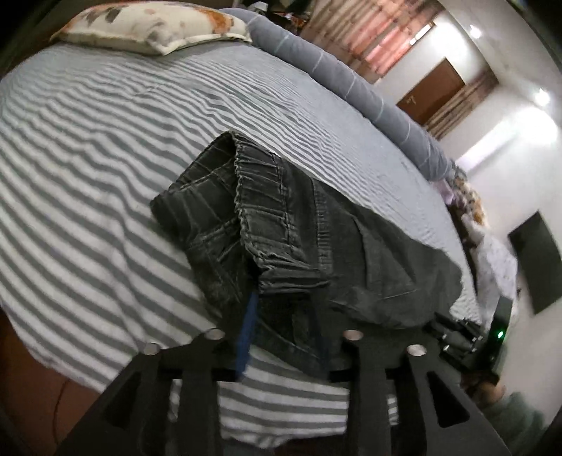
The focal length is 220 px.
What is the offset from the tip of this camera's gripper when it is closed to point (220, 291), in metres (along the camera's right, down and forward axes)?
(-0.043, 0.003, 0.012)

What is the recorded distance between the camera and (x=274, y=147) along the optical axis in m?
0.29

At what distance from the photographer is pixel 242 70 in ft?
1.34

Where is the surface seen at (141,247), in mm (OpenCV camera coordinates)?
(-105, 8, 137)

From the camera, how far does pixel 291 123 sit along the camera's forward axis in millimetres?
369

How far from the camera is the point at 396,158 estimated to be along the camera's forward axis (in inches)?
30.20

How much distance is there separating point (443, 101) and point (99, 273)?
4260 mm

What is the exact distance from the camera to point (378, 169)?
519 mm

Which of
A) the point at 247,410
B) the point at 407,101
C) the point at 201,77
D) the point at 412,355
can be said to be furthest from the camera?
the point at 407,101

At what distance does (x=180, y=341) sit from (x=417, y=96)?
4.03m

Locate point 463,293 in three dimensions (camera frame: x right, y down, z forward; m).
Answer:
(0.675, 0.211, 0.568)

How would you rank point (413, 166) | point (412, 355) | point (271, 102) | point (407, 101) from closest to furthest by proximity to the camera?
1. point (412, 355)
2. point (271, 102)
3. point (413, 166)
4. point (407, 101)

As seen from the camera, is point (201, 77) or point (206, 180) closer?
point (206, 180)

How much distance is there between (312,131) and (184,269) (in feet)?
1.23

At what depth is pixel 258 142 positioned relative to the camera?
28.0 cm

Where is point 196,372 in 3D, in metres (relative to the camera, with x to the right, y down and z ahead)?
(-0.027, 0.044, 0.055)

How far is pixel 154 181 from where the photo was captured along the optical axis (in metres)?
0.17

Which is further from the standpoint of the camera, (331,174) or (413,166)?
(413,166)

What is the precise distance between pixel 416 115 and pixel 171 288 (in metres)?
4.06

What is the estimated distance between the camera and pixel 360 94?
31.52 inches

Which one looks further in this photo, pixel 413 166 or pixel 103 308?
pixel 413 166

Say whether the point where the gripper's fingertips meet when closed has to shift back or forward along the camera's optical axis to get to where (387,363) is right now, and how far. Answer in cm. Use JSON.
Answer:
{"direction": "back", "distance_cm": 7.1}

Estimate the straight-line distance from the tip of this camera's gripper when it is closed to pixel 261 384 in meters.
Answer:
0.09

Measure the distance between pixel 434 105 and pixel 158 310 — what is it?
13.706 ft

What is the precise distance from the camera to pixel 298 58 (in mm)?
706

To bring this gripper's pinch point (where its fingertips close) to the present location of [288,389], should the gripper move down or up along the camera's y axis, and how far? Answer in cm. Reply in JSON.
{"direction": "down", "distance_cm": 9.7}

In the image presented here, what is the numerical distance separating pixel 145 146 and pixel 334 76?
3.061 ft
